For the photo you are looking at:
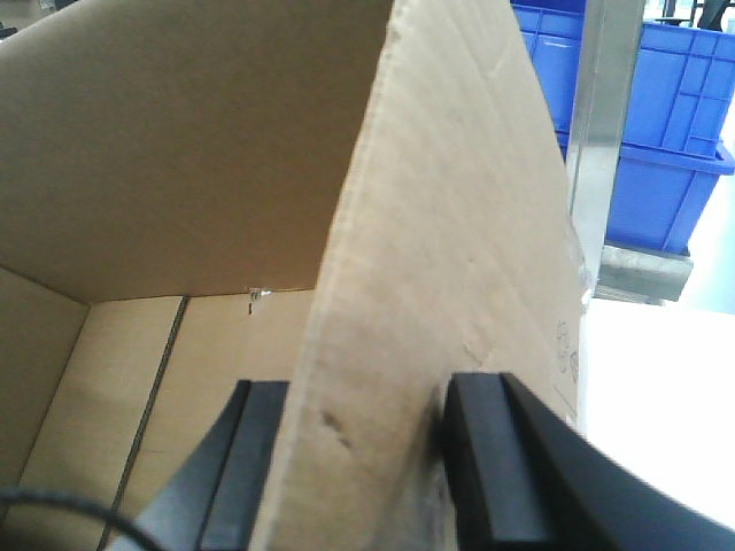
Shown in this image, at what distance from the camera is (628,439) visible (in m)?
0.603

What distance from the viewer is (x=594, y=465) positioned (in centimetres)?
7.6

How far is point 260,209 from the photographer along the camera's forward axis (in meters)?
0.303

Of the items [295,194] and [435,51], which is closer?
[435,51]

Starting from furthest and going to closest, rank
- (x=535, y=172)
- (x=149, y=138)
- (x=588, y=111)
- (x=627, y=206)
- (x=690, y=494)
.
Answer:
1. (x=627, y=206)
2. (x=588, y=111)
3. (x=690, y=494)
4. (x=149, y=138)
5. (x=535, y=172)

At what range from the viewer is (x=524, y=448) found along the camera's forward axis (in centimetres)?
8.6

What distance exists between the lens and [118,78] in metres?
0.222

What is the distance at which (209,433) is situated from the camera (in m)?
0.089

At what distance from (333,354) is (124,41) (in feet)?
0.595

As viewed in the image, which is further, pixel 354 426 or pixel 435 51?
pixel 435 51

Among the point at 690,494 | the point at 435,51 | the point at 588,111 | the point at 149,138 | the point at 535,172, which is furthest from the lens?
the point at 588,111

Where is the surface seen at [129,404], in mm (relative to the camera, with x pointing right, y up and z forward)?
(-163, -103, 398)

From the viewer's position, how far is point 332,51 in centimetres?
19.5

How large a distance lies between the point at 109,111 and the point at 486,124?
0.171m

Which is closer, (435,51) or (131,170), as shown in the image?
(435,51)

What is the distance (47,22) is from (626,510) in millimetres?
234

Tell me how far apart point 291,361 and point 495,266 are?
0.269m

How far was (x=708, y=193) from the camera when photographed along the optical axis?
845mm

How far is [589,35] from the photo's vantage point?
0.562 m

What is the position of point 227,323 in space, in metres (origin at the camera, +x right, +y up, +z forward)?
(-0.095, -0.047, 0.395)

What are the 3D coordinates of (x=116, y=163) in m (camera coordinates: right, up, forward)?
(-0.124, 0.045, 0.286)

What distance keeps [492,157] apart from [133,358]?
0.355 meters

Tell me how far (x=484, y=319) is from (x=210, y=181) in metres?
0.189
